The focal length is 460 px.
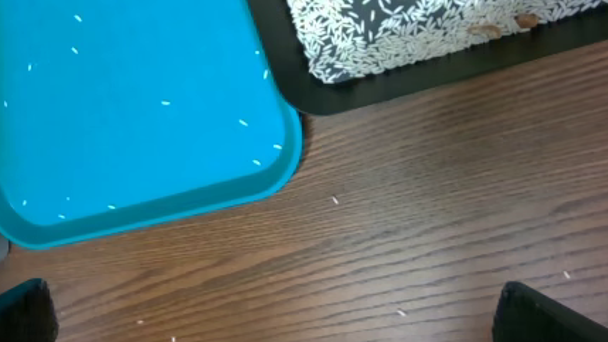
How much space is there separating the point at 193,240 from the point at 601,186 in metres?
0.273

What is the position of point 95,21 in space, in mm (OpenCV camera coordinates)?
(-145, -104, 305)

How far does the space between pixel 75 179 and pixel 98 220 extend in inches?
1.50

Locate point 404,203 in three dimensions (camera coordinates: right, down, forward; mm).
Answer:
(64, 21, 305)

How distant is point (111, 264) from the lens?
0.392 metres

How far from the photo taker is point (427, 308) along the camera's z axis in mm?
330

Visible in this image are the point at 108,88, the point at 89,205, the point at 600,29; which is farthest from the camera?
the point at 89,205

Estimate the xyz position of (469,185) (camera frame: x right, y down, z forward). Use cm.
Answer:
(10.1, 0.8, 29.0)

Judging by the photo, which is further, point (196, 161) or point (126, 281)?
point (126, 281)

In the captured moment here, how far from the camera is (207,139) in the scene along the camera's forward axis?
318 millimetres

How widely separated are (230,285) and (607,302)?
0.826ft

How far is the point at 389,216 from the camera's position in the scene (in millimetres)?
311

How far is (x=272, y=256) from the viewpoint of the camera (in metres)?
0.346

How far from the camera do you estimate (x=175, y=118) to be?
0.318 meters

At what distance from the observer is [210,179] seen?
33.0 cm

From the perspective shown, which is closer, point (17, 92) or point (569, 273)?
point (569, 273)

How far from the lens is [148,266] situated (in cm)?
38.1

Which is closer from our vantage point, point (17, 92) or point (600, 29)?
point (600, 29)

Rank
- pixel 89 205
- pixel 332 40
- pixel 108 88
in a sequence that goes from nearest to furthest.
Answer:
pixel 332 40
pixel 108 88
pixel 89 205

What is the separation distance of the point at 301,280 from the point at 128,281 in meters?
0.156

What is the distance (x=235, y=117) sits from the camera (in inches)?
12.06

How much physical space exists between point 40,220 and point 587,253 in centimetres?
41.0

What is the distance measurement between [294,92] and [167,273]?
0.649 ft
